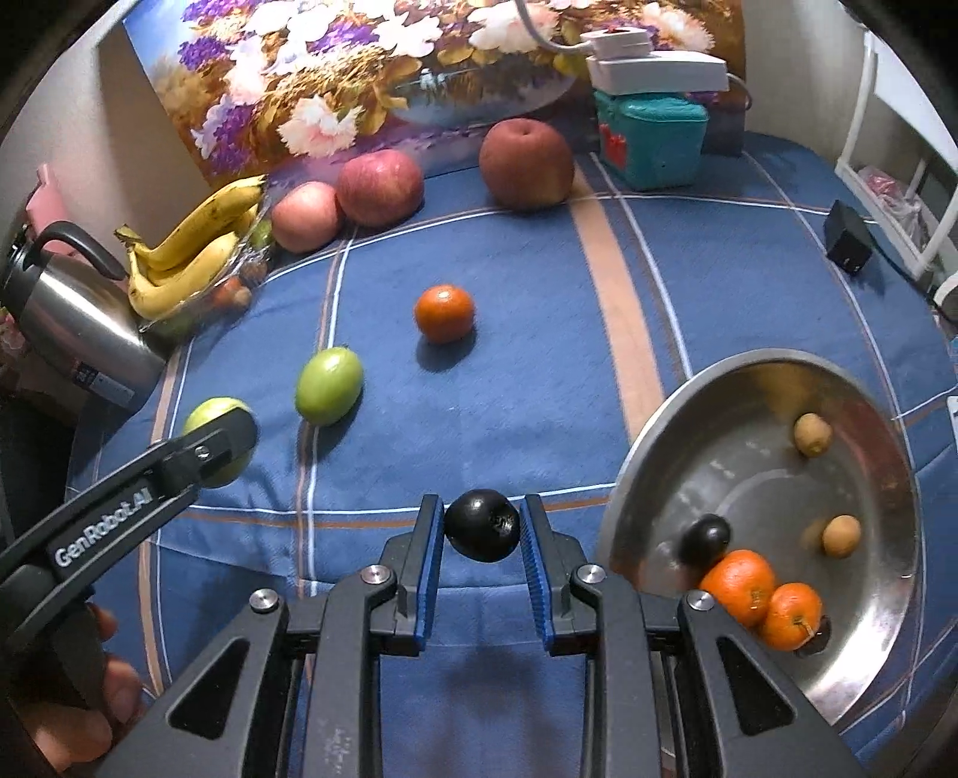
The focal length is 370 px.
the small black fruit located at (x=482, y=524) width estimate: 0.02 metres
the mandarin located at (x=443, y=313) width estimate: 0.04 metres
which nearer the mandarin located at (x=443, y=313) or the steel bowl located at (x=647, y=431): the steel bowl
